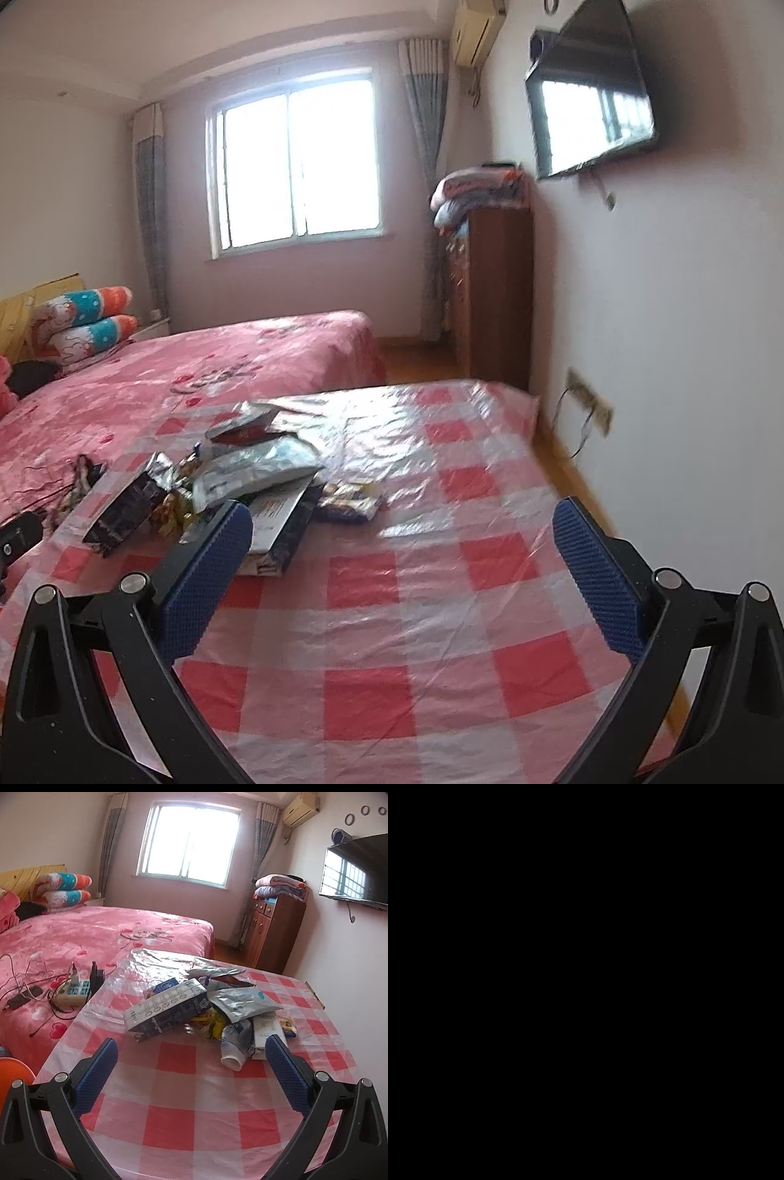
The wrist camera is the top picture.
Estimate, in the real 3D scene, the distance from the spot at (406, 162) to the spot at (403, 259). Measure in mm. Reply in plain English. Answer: The straight-line distance between the spot at (406, 162) and the spot at (403, 259) is 744 mm.
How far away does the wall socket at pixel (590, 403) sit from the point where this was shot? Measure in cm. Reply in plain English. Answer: The depth of the wall socket at pixel (590, 403) is 108.0 cm.
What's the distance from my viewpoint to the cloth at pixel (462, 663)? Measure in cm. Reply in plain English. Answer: From where the picture was taken, the cloth at pixel (462, 663) is about 19.3 cm away.
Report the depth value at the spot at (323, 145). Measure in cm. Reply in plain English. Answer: The spot at (323, 145) is at a depth of 233.6 cm.
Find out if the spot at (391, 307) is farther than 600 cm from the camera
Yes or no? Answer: No.
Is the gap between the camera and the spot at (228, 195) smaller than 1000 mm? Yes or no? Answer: No.
